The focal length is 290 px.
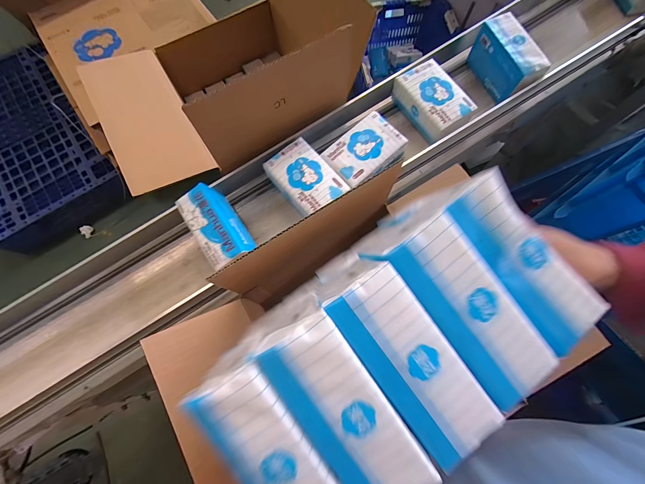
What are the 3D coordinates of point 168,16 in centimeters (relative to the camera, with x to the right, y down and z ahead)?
(-56.3, -82.6, 106.8)

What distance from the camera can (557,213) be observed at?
22.19 inches

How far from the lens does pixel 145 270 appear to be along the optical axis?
500mm

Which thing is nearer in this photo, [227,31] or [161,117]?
[161,117]

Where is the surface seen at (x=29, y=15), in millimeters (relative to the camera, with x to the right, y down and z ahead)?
(-1063, -824, 1061)

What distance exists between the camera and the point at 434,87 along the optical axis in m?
0.535

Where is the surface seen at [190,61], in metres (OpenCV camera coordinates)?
(-0.302, -0.414, 0.668)

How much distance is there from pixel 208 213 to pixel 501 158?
0.838 m

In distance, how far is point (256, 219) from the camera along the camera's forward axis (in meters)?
0.550

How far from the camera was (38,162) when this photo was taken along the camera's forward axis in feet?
4.028

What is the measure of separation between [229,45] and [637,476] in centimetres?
89.4

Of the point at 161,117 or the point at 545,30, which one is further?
the point at 545,30

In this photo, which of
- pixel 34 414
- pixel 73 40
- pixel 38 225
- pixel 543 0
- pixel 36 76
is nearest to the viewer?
pixel 34 414

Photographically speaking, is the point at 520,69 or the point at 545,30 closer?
the point at 520,69

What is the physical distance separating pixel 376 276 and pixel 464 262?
0.076m

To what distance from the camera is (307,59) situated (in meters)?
0.433

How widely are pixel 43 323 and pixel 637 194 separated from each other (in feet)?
3.116

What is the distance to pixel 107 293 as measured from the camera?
1.608ft

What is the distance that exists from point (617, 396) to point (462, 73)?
0.758 meters

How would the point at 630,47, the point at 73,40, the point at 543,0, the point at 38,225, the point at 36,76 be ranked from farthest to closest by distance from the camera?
the point at 36,76 → the point at 38,225 → the point at 73,40 → the point at 543,0 → the point at 630,47

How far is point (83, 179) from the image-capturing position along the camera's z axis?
122.1cm

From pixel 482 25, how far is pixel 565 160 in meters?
0.661

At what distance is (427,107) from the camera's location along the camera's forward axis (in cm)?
52.8
